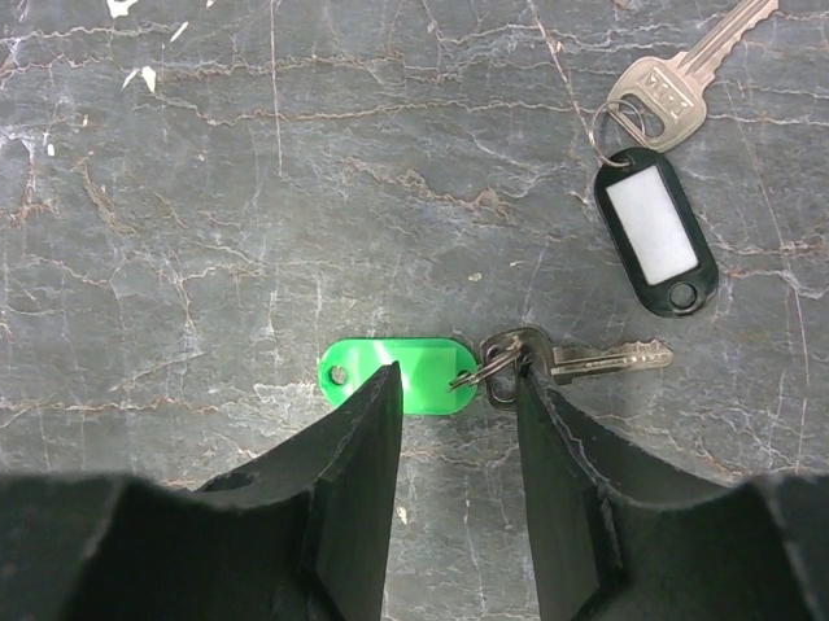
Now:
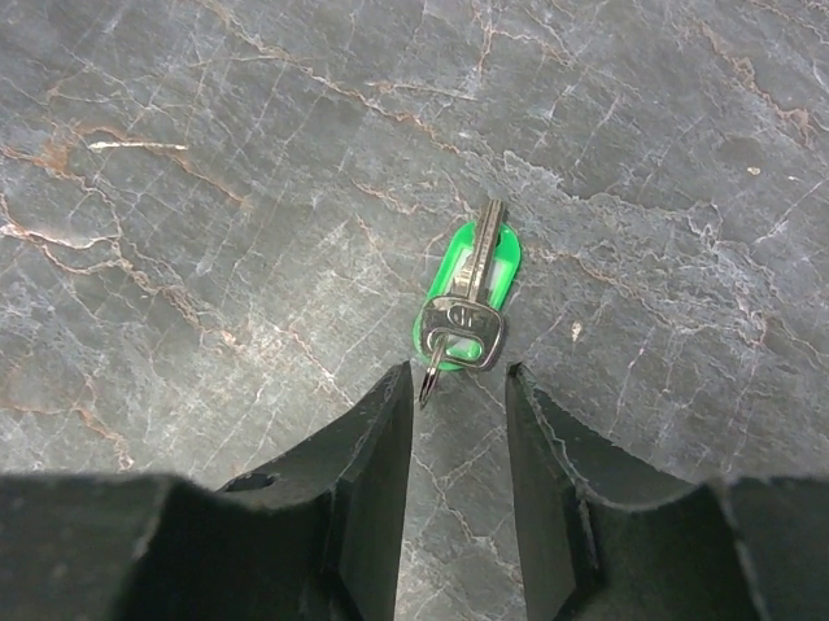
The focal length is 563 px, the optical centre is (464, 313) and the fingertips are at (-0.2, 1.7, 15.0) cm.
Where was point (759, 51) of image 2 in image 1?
[417, 155]
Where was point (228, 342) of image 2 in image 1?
out of view
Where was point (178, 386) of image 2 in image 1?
out of view
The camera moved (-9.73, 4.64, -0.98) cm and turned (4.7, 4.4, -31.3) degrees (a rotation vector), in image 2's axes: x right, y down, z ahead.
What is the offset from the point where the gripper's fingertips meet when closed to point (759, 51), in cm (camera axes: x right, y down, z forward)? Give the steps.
In image 1: (417, 155)
Lens distortion: small
Without the rotation = (417, 155) rotated by (-4.7, -4.4, 31.3) degrees = (452, 188)
Disparity in x = 452 − 759 = -307 px
Pixels from centre = 452 − 464 = -12 px
Depth = (focal length × move right − pixels from centre × move ahead) ÷ disparity = (563 × (-9.73) − (-12) × (-0.98)) ÷ (-307) = (-5477.99 − 11.76) ÷ (-307) = -5489.75 ÷ (-307) = 17.9 cm
Right of the camera = (x − centre x) × depth ÷ focal length = (759 − 464) × 17.9 ÷ 563 = 9.4 cm
Down from the camera = (y − centre y) × depth ÷ focal length = (51 − 313) × 17.9 ÷ 563 = -8.3 cm
Offset = (right, down, depth) − fingertips = (9.4, -8.3, 17.9) − (-0.2, 1.7, 15.0) = (9.6, -10.0, 2.9) cm
Is that point where the fingertips would close? no
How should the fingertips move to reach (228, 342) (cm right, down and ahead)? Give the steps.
In image 1: out of view, so can't triangulate
Depth ≈ 17.6 cm
Right of the camera = (x − centre x) × depth ÷ focal length = (228 − 464) × 17.6 ÷ 563 = -7.4 cm
Down from the camera = (y − centre y) × depth ÷ focal length = (342 − 313) × 17.6 ÷ 563 = 0.9 cm
Offset = (right, down, depth) − fingertips = (-7.4, 0.9, 17.6) − (-0.2, 1.7, 15.0) = (-7.2, -0.8, 2.6) cm
Is that point where the fingertips would close? no
